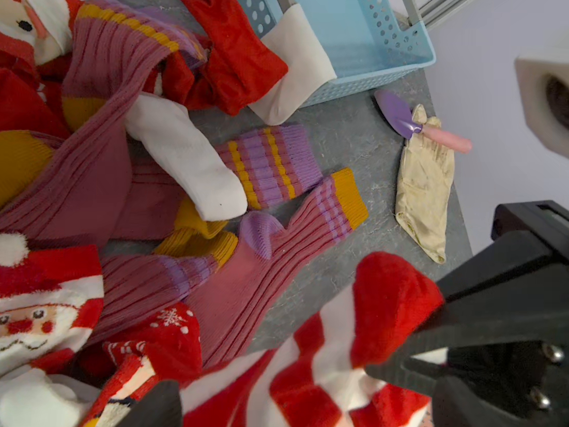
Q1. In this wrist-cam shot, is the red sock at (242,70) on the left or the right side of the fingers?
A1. Left.

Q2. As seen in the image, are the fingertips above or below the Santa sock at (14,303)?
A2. Below.

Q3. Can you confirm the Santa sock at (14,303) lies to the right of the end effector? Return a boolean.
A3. False

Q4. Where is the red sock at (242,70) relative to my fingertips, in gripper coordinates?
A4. Left by 53 mm; up by 45 mm; forward by 277 mm.

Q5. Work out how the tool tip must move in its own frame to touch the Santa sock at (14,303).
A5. Left by 163 mm; down by 49 mm; forward by 91 mm.

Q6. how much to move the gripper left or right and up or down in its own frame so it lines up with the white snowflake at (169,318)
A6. Left by 91 mm; down by 89 mm.

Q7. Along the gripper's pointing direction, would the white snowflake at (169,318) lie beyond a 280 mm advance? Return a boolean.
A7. False

